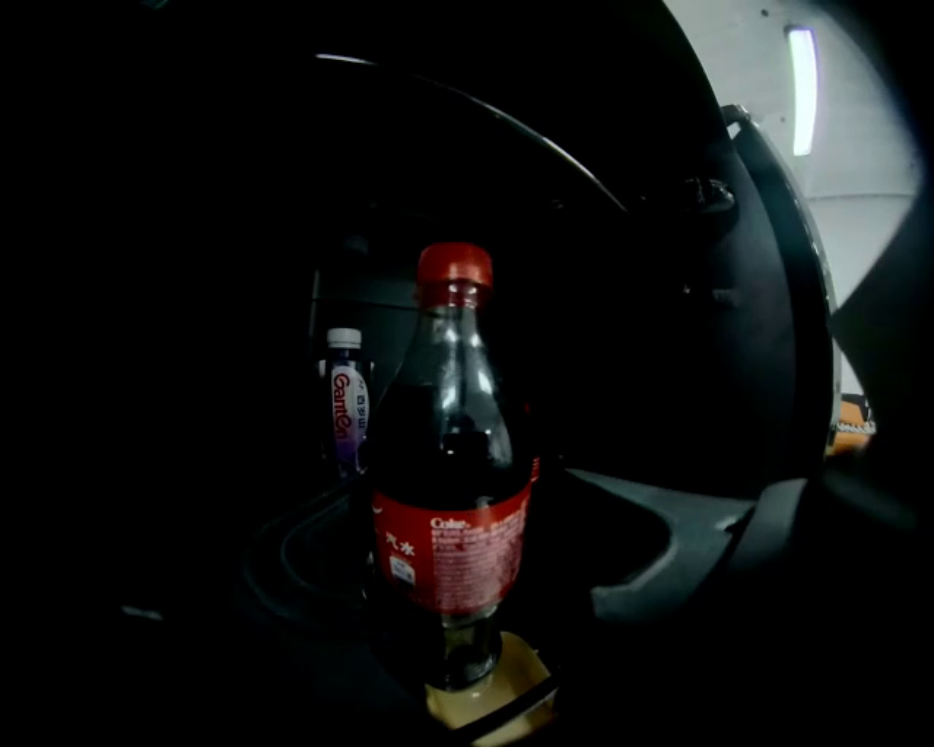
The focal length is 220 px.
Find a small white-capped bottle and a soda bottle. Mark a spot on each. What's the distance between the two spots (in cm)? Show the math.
Small white-capped bottle: at (346, 401), depth ≈ 16.4 cm
Soda bottle: at (445, 483), depth ≈ 5.5 cm
Offset in the image plane ≈ 9.2 cm
Depth offset = 16.4 - 5.5 = 10.9 cm
Total distance = √(offset in the image plane² + depth offset²) = √(9.2² + 10.9²) = 14.3 cm
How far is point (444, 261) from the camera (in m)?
0.071
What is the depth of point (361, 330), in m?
0.226
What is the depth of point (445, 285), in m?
0.073
